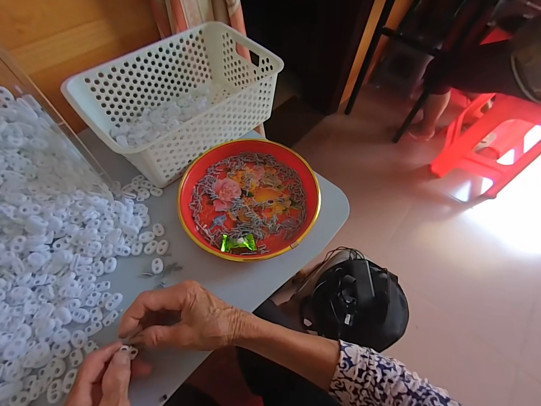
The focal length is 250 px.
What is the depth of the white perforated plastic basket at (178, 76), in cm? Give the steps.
Endpoints: (103, 142), (256, 42)
True size ~ 32.7 cm
Size in the image = sqrt((256 - 103)**2 + (142 - 42)**2) = 183 px
Distance from the camera = focal length * true size / size in the image = 250 * 32.7 / 183 = 44.7 cm
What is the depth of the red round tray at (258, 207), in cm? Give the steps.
Endpoints: (177, 199), (320, 199)
True size ~ 23.6 cm
Size in the image = 320 - 177 = 143 px
Distance from the camera = focal length * true size / size in the image = 250 * 23.6 / 143 = 41.3 cm
